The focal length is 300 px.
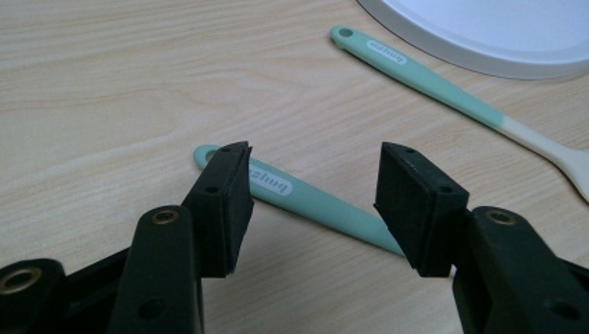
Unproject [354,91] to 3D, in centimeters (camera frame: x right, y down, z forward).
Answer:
(3.3, -4.1, 16.3)

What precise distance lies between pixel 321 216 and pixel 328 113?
0.057 meters

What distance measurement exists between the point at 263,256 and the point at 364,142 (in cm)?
7.3

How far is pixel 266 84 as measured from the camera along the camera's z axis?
159 mm

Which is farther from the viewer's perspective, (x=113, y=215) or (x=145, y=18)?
(x=145, y=18)

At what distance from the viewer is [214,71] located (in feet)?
0.523

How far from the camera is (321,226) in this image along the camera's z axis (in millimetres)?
128

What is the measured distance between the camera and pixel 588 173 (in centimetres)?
15.4

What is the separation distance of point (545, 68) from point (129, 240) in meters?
0.237

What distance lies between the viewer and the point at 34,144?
0.132m

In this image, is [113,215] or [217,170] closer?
[217,170]

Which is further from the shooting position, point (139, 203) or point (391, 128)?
point (391, 128)

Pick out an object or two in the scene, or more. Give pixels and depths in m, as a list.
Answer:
- teal-handled brush (310, 202): 0.127 m
- teal spatula (432, 73): 0.166 m

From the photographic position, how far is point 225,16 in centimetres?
17.9

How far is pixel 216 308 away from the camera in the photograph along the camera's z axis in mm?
110

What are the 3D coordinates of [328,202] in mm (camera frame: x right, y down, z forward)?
(14, 15, 128)

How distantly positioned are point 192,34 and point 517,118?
189 millimetres

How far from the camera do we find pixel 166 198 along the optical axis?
0.127m
